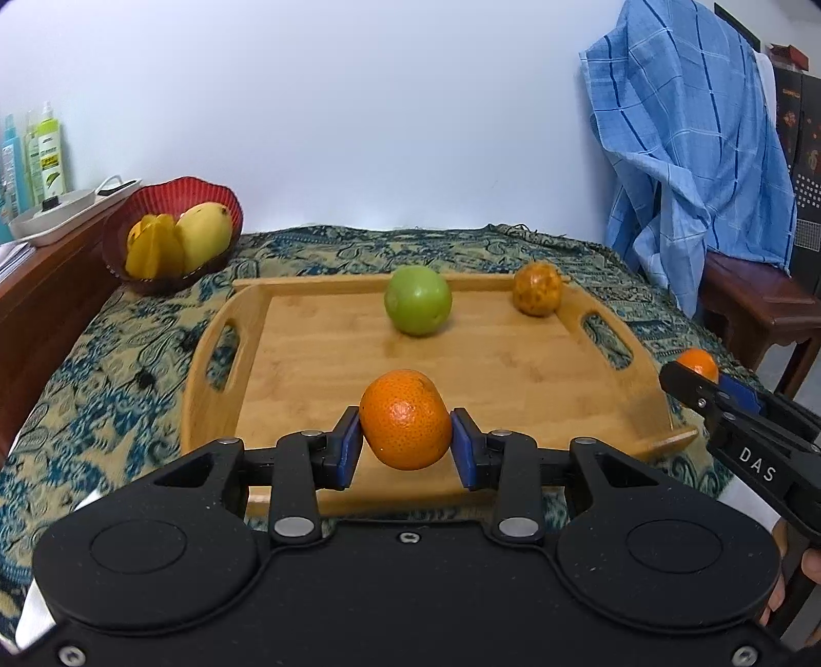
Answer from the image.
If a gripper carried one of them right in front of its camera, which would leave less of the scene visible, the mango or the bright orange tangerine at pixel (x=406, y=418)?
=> the mango
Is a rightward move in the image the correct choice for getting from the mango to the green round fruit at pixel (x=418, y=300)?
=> yes
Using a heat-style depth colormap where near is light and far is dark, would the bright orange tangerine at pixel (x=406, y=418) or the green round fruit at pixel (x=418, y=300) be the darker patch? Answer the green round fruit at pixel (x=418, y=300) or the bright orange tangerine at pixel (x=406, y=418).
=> the green round fruit
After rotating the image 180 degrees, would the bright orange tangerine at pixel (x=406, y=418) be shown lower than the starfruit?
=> no
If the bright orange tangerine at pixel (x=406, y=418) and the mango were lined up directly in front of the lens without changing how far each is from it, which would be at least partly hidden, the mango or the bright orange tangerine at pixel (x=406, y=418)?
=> the mango
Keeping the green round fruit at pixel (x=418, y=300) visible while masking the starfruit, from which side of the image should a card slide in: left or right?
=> left
